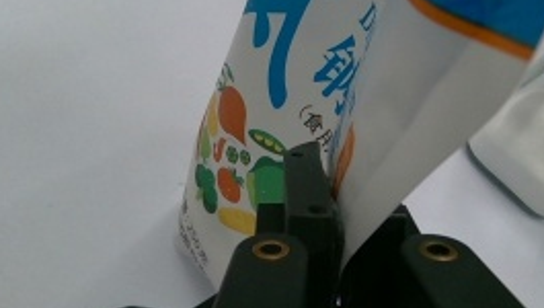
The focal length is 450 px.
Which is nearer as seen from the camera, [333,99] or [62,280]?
[333,99]

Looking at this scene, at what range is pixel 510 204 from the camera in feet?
0.82

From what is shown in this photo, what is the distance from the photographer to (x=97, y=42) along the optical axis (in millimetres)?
217

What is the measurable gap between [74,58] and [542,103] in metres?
0.23

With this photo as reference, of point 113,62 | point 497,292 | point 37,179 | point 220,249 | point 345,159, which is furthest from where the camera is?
point 113,62

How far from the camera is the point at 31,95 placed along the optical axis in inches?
7.51

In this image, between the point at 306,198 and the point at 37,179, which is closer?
the point at 306,198

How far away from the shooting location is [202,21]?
24.9 cm

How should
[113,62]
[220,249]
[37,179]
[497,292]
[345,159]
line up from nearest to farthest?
[497,292] → [345,159] → [220,249] → [37,179] → [113,62]

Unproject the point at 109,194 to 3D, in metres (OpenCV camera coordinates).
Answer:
(-0.064, 0.016, 0.178)

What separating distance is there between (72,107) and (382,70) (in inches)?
6.36

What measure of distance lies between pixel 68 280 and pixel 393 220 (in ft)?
0.41

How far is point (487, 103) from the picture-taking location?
5.7cm

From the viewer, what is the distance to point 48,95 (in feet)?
0.63

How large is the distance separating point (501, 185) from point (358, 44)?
20.8 cm

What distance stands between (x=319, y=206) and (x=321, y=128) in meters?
0.03

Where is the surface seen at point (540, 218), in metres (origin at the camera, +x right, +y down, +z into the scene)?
(0.156, 0.038, 0.252)

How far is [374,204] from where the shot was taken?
0.07 m

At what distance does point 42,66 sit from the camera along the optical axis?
200mm

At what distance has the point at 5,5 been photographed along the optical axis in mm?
212

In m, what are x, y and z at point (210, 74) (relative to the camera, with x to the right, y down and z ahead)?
(-0.031, -0.040, 0.229)

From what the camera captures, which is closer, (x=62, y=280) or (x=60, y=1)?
(x=62, y=280)
